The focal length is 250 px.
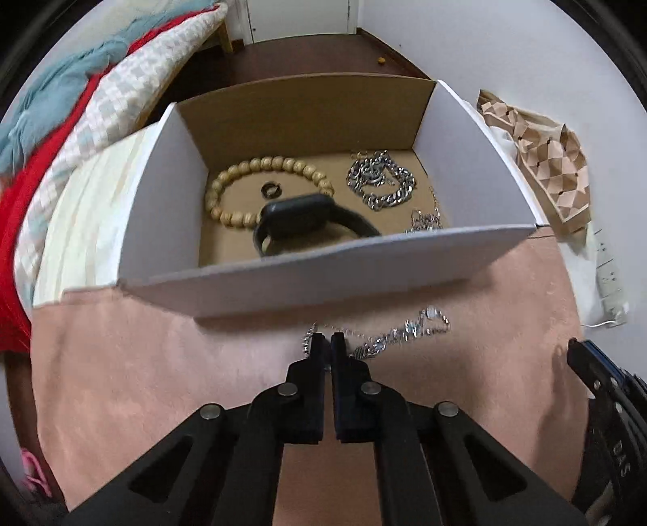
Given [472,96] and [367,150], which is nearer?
[367,150]

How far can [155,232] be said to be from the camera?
95mm

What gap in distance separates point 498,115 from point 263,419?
869 mm

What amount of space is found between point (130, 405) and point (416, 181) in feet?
0.832

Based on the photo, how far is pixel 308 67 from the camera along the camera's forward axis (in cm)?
101.7

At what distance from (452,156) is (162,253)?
0.574 ft

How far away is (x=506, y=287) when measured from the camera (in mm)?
139

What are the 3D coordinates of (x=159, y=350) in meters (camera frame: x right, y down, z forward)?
(-0.103, 0.047, 0.124)

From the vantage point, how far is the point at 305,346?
128mm

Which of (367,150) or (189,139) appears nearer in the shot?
(189,139)

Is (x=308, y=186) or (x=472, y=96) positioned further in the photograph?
(x=472, y=96)

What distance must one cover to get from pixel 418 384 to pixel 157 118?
148.7 cm

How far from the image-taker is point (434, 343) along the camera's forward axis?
0.420ft

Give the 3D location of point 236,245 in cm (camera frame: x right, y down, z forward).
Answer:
(-5.5, -1.8, 14.6)

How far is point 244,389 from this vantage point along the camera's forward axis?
4.68 inches

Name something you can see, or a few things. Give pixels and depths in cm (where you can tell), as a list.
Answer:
- box [323, 278]: 9.2 cm
- watch [303, 223]: 13.1 cm
- silver chain [409, 330]
- pink mat [161, 364]: 12.1 cm

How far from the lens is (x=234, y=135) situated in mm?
140

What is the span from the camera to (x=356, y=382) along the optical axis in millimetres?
83
